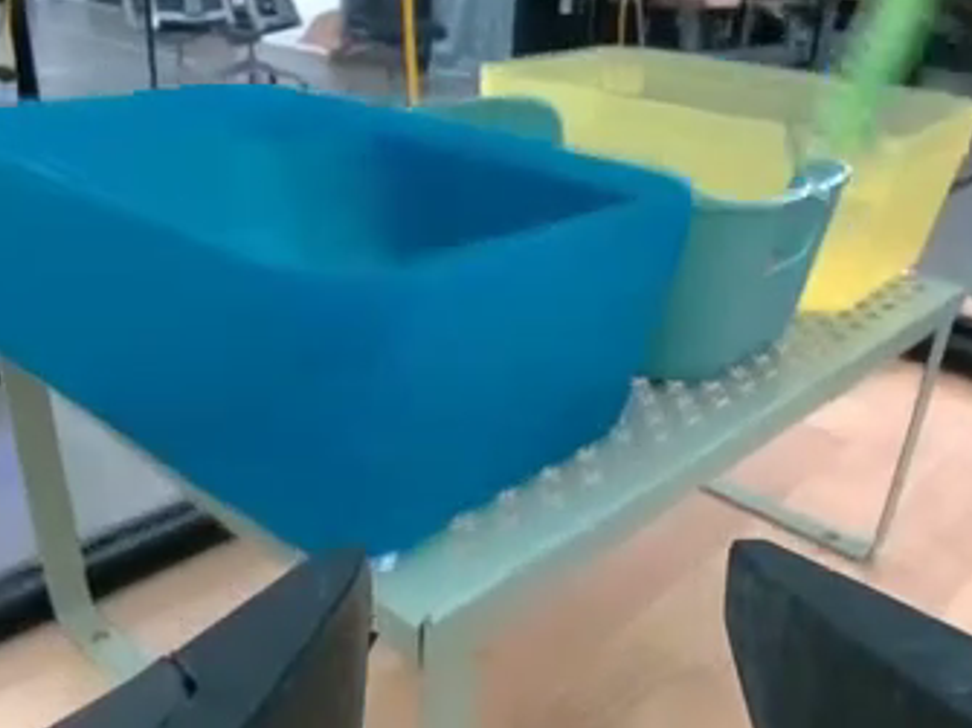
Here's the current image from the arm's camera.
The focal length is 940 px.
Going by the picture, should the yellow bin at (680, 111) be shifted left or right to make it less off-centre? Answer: left
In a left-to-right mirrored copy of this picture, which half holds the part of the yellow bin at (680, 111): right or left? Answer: left
